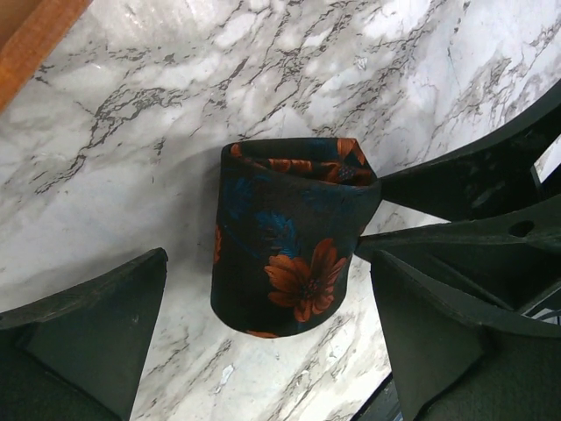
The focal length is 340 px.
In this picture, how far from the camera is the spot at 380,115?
228 mm

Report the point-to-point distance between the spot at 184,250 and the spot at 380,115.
153 mm

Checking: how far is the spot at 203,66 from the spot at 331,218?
87 mm

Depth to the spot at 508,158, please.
192 mm

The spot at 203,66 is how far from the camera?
150 mm

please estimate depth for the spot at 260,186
125 mm

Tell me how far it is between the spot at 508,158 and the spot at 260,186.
153 mm

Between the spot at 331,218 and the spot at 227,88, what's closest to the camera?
the spot at 331,218

